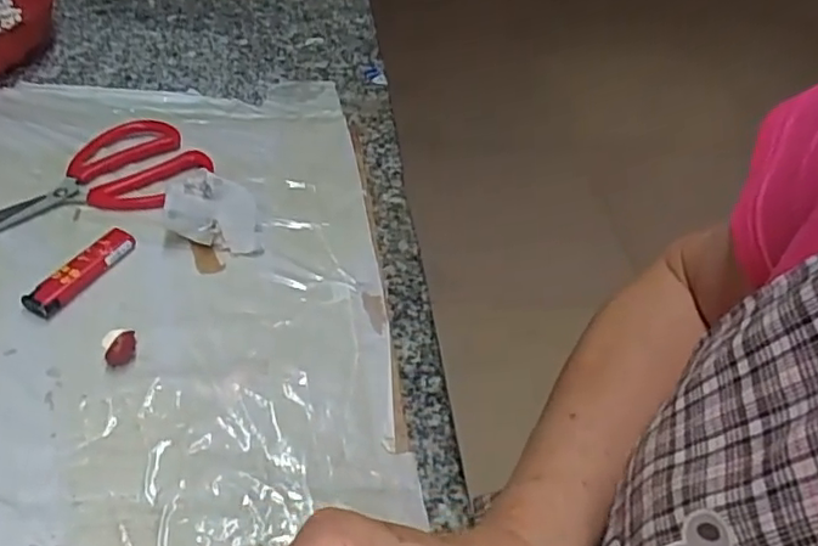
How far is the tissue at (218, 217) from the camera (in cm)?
44.1
